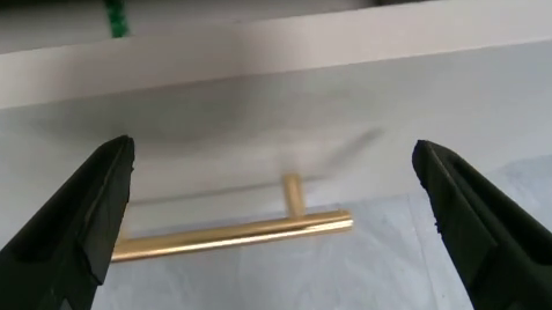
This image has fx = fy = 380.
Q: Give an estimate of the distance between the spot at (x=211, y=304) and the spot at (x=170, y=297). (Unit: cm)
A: roughly 6.5 centimetres
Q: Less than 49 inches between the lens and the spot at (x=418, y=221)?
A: yep
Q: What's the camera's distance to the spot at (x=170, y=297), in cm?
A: It's about 58.3 centimetres away.
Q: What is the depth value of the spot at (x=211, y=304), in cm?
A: Depth: 58.8 centimetres.
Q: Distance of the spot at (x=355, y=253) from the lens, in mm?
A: It's roughly 616 millimetres from the lens.
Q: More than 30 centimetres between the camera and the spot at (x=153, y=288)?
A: yep
